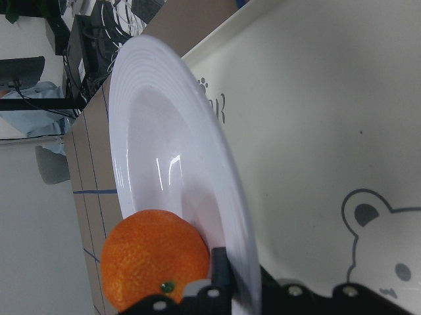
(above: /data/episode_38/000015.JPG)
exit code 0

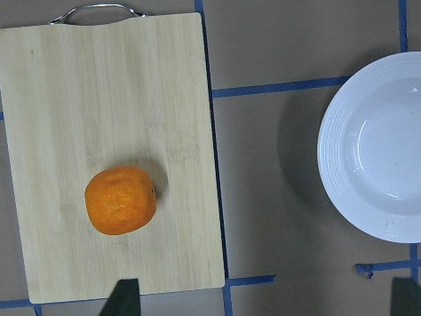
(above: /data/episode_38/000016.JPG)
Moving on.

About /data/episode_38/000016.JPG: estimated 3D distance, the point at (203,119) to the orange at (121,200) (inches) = 5.3
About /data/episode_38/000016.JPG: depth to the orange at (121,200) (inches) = 17.3
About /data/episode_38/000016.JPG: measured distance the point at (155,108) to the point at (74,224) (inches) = 6.8
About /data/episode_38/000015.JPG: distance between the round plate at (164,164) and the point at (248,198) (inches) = 3.8
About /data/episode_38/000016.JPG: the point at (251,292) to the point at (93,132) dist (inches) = 11.1
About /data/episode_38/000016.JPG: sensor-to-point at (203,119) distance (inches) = 19.2
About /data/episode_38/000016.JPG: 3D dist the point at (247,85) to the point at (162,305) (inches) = 11.7
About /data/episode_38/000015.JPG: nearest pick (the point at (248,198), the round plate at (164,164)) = round plate at (164,164)
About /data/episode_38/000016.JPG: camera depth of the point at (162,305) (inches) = 21.1
